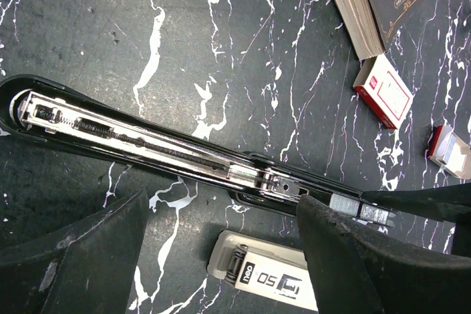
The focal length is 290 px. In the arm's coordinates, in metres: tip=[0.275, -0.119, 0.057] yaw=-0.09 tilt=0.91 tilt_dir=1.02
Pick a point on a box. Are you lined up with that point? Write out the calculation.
Box: at (382, 89)
Where the gripper would land, going straight down: (187, 185)
Offset right in the image ≈ 0.180 m
Offset up in the image ≈ 0.072 m
Image right, in the arm's axes = (cos(yaw), sin(yaw)) = (cos(-0.09), sin(-0.09)) = (0.996, -0.090)
Image up, in the arm's axes = (-sin(yaw), cos(yaw)) = (0.090, 0.996)
Move = offset right × image right + offset up × image up = 0.180 × (0.996, -0.090) + 0.072 × (0.090, 0.996) = (0.186, 0.056) m
New position = tip + move = (0.275, -0.119) + (0.186, 0.056) = (0.461, -0.063) m
Distance to move = √(0.186² + 0.056²) = 0.194 m
Lined up (within 0.02 m)? 0.194 ≥ 0.02, so no
